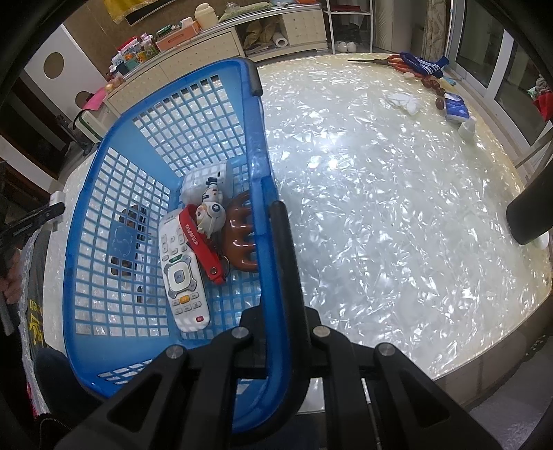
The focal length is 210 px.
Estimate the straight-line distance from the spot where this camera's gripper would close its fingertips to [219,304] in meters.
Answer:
0.098

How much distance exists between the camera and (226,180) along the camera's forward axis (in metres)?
0.225

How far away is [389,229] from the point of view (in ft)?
0.646

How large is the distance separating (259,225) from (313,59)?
468 mm

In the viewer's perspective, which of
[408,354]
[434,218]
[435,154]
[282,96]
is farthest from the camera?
[282,96]

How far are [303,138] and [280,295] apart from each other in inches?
9.57

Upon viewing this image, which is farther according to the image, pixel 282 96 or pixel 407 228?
pixel 282 96

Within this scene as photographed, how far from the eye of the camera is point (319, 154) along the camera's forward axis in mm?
245

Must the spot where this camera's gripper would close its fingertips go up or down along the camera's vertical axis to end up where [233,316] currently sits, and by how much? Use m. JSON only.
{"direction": "down", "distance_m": 0.044}

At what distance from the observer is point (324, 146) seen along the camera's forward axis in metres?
0.248

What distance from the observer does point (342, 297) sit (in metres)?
0.186

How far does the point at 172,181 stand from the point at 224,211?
0.113 metres

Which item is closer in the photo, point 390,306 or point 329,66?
point 390,306

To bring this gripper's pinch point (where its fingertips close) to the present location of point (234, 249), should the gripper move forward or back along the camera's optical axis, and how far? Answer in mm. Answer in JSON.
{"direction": "forward", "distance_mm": 68}

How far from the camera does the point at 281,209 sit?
0.077 m

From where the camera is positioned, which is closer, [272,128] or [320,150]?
[320,150]

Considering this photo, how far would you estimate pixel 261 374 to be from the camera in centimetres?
6.4

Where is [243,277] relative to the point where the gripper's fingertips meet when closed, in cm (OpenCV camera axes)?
(-3.5, 0.4, 7.8)

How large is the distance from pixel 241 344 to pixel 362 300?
144 mm

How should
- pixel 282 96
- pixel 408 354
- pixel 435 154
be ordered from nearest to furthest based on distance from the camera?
pixel 408 354
pixel 435 154
pixel 282 96

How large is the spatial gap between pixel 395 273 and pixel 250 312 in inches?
6.14

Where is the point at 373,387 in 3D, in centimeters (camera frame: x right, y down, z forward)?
(3.5, 5.6, 5.8)

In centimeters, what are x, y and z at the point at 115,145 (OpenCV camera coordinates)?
(-17.8, -9.9, 16.6)

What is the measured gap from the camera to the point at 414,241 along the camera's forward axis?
0.187 metres

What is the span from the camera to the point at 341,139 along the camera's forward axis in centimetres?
24.7

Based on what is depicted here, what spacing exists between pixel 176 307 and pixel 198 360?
0.475 feet

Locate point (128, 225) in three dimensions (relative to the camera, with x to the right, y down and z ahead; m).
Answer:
(-0.152, -0.011, 0.177)
